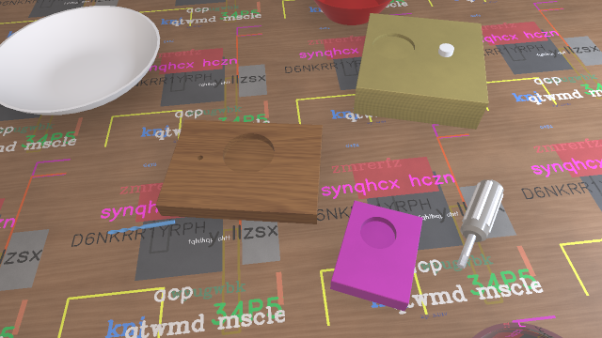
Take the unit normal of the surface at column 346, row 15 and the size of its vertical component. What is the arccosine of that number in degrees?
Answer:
57
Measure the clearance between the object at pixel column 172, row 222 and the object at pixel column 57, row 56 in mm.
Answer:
133
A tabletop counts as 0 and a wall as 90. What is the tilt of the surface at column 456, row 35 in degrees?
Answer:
0
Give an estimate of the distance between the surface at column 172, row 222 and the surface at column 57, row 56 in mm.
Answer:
295
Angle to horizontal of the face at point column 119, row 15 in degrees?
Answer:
53
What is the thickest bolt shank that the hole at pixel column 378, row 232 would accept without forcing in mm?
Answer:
29
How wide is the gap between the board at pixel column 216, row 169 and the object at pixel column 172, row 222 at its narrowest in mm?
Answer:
5
